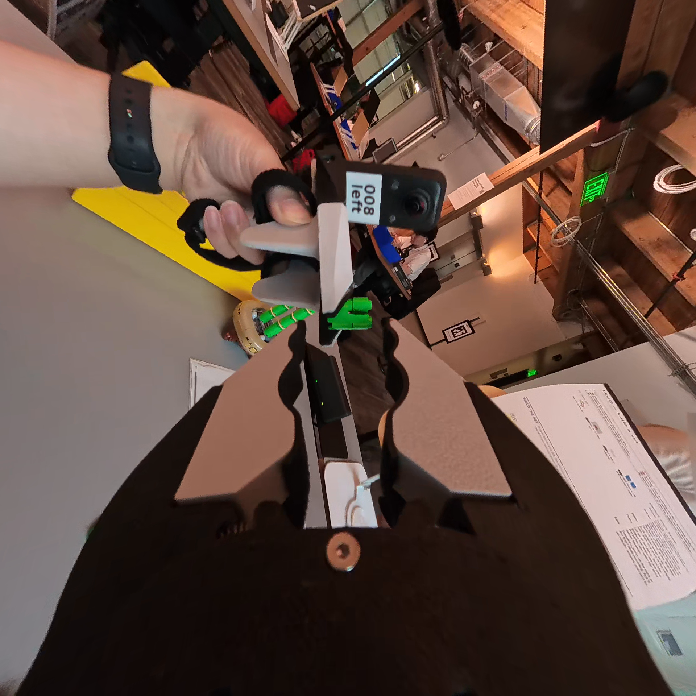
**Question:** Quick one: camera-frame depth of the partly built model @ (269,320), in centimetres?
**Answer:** about 45.6 cm

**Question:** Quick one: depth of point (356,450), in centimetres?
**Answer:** about 66.6 cm

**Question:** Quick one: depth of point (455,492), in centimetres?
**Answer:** about 6.3 cm

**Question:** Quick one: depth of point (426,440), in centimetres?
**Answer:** about 7.5 cm

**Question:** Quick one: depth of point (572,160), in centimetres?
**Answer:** about 399.1 cm

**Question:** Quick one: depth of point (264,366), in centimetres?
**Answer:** about 10.1 cm

